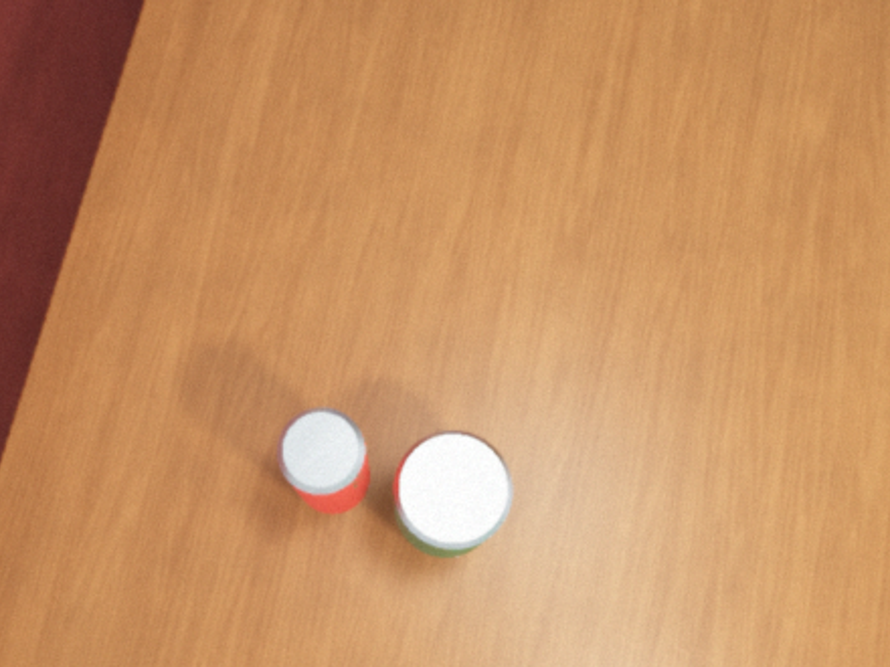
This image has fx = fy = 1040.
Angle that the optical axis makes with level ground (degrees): 75 degrees
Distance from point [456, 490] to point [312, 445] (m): 0.093 meters
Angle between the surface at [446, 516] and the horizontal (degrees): 0 degrees
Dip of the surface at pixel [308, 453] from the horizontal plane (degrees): 0 degrees
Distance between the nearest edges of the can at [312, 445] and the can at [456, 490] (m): 0.020 meters
